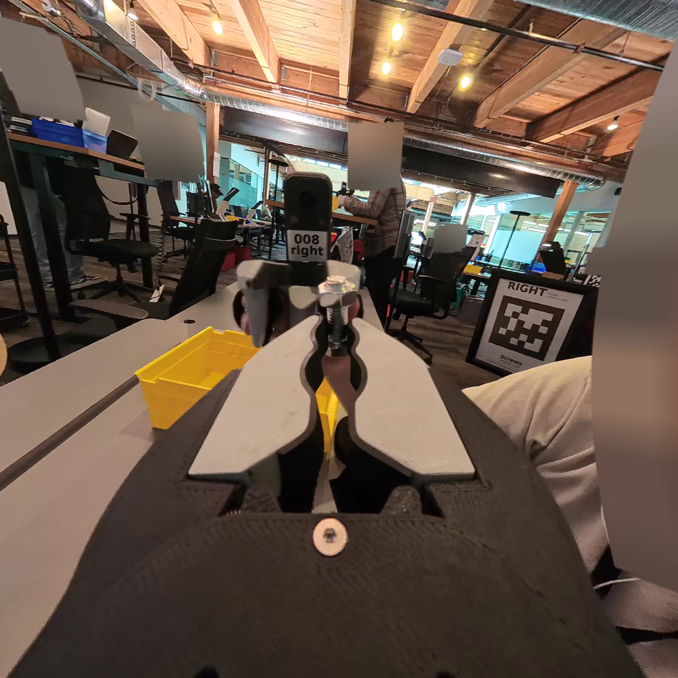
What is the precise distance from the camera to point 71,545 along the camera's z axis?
0.944ft

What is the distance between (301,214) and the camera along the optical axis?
266 mm

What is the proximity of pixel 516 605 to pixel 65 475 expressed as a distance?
49.7cm

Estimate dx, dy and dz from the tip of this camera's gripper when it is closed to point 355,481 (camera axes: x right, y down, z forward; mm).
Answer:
(24, 212, 260)

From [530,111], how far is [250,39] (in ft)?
15.05

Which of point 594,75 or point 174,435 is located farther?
point 594,75

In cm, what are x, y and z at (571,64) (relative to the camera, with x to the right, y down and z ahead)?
(248.9, -294.3, 304.5)

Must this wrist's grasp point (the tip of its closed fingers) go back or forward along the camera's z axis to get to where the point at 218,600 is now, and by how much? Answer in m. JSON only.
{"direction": "back", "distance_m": 0.101}

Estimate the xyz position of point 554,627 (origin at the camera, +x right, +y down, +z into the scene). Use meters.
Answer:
(0.031, 0.041, 0.041)

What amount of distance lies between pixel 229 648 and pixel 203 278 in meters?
1.43

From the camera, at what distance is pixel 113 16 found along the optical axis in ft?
10.62

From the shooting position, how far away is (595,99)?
4040 millimetres

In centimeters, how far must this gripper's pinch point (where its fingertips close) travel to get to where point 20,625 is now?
36.6

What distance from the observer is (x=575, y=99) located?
4332 millimetres

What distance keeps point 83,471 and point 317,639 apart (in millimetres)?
472

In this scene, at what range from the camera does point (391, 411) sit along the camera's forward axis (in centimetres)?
7.9

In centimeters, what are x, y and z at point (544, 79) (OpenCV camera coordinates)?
(244.7, -309.6, 339.0)

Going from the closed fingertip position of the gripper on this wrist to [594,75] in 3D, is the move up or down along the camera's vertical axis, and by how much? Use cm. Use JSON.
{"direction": "up", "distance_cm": 341.0}

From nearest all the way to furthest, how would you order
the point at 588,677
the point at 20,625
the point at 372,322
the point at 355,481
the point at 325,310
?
the point at 588,677 → the point at 325,310 → the point at 20,625 → the point at 355,481 → the point at 372,322

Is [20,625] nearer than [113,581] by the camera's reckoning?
No

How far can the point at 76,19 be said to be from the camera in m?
3.83

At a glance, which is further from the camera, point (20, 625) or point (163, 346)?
point (163, 346)

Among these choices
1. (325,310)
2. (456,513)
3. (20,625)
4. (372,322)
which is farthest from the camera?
(372,322)

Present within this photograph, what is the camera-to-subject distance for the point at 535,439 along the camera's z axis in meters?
0.33

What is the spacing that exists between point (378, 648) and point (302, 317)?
21.1 centimetres

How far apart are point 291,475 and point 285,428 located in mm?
11

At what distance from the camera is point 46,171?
5.970 feet
